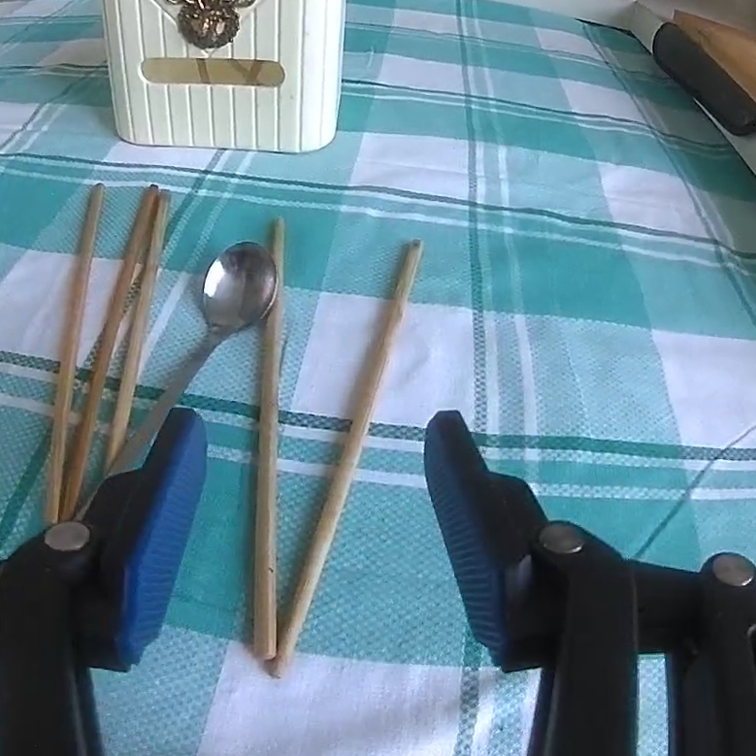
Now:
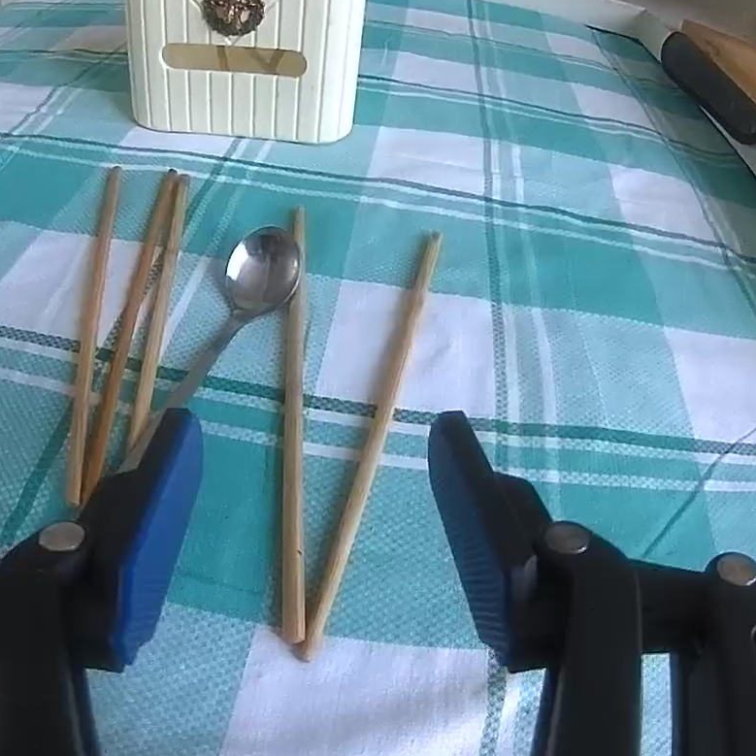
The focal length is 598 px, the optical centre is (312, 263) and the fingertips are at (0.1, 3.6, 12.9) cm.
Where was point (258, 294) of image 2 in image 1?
[234, 311]
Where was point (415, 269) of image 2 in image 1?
[395, 278]
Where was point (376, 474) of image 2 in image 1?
[350, 489]
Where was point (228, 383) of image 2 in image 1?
[204, 401]
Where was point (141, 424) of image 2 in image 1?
[118, 444]
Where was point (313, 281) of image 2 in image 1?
[292, 295]
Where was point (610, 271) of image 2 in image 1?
[597, 273]
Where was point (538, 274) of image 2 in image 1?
[521, 279]
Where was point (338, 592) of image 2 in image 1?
[310, 609]
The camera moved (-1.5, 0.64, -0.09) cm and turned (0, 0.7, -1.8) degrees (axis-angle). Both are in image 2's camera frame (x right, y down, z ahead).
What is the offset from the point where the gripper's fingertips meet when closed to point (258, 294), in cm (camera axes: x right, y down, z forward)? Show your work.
In image 1: (234, 311)
Lens distortion: small
Corrected for the turn = (234, 311) rotated by (0, -0.7, 1.8) degrees = (225, 308)
Shift in x = 225 - 258 = -33 px
Pixels from centre = 225 - 312 = -87 px
Depth = (focal length * move right - pixels from centre * move ahead) / shift = (598 * (-1.5) - (-87) * (-0.09)) / (-33) = (-897 - 7.83) / (-33) = -904.83 / (-33) = 27.4 cm
Right of the camera = (x - centre x) * depth / focal length = (258 - 312) * 27.4 / 598 = -2.5 cm
Down from the camera = (y - centre y) * depth / focal length = (294 - 263) * 27.4 / 598 = 1.4 cm
From the fingertips = (right, down, depth) - fingertips = (-2.5, 1.4, 27.4) - (0.1, 3.6, 12.9) = (-2.6, -2.2, 14.5) cm
Would the fingertips close on that exact spot? no
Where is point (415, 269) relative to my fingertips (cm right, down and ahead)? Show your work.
In image 1: (395, 278)
Lens distortion: small
Corrected for the turn = (395, 278) rotated by (0, -0.7, 1.8) degrees = (387, 280)
Shift in x = 387 - 415 = -28 px
Pixels from centre = 387 - 312 = 75 px
Depth = (focal length * move right - pixels from centre * move ahead) / shift = (598 * (-1.5) - 75 * (-0.09)) / (-28) = (-897 - (-6.75)) / (-28) = -890.25 / (-28) = 31.8 cm
Right of the camera = (x - centre x) * depth / focal length = (415 - 312) * 31.8 / 598 = 5.5 cm
Down from the camera = (y - centre y) * depth / focal length = (269 - 263) * 31.8 / 598 = 0.3 cm
From the fingertips = (right, down, depth) - fingertips = (5.5, 0.3, 31.8) - (0.1, 3.6, 12.9) = (5.4, -3.3, 18.9) cm
Would the fingertips close on that exact spot? no
